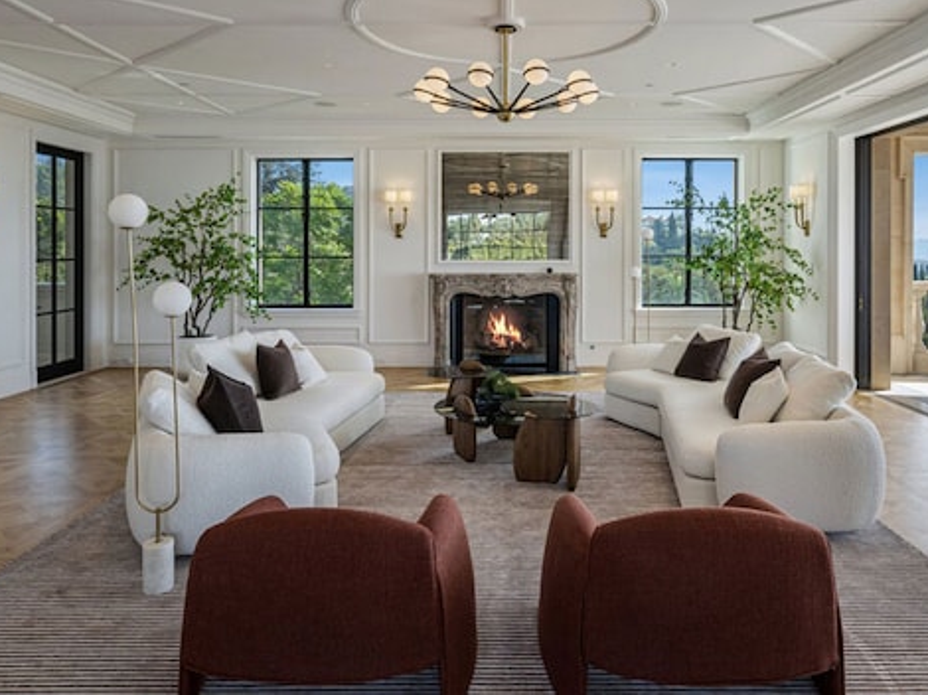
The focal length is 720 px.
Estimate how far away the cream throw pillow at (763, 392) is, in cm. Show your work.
Opposite edges: (780, 367), (744, 423)
Physical size ~ 38.1 cm
Size in the image = sqrt((780 - 744)**2 + (423 - 367)**2) = 67 px
Distance = focal length * physical size / size in the image = 720 * 38.1 / 67 = 409.4 cm
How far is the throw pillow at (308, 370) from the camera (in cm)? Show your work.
Opposite edges: (300, 345), (311, 386)
Physical size ~ 33.2 cm
Size in the image = sqrt((311 - 300)**2 + (386 - 345)**2) = 42 px
Distance = focal length * physical size / size in the image = 720 * 33.2 / 42 = 569.1 cm
